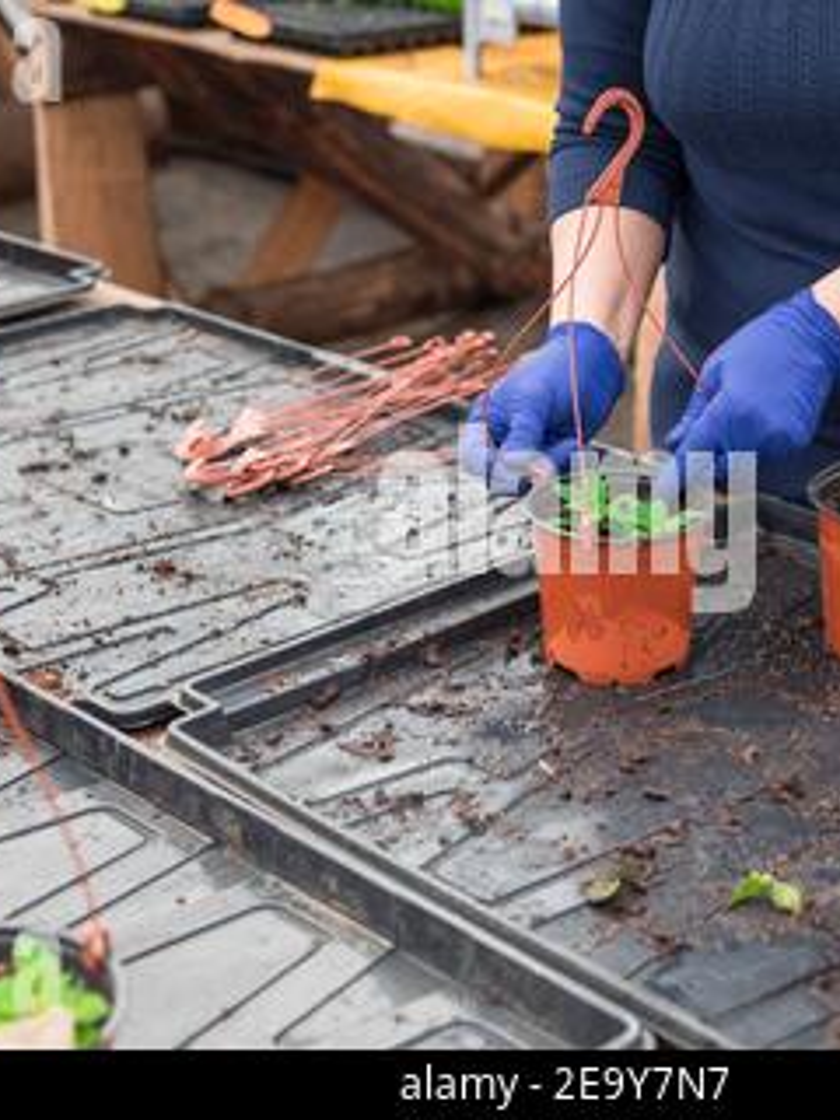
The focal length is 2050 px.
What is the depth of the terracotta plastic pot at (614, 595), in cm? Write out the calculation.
Edges: (551, 482), (552, 665)
Actual size ≈ 14.6 cm
Size in the image = √((552 − 551)² + (665 − 482)²) = 183 px
Depth = focal length × actual size ÷ size in the image = 2050 × 14.6 ÷ 183 = 163.6 cm
